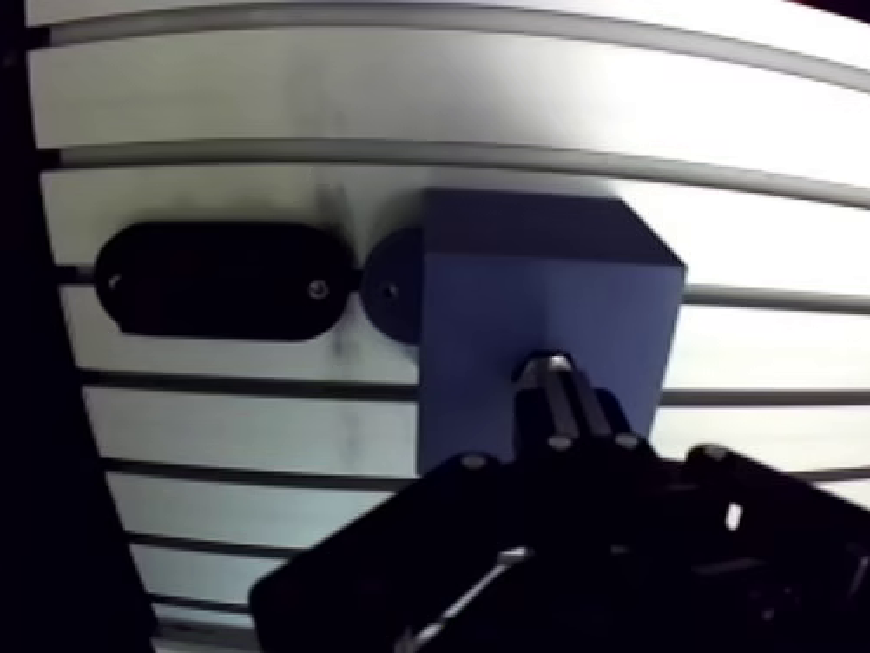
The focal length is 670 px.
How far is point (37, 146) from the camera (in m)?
0.224
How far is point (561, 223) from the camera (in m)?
0.207
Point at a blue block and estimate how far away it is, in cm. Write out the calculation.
Pixel: (551, 271)
Edges: (422, 330), (671, 337)
Size in the image = √((671 − 422)² + (337 − 330)²) = 249 px
Actual size ≈ 7.3 cm
Depth = focal length × actual size ÷ size in the image = 670 × 7.3 ÷ 249 = 19.6 cm
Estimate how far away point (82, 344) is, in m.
0.262
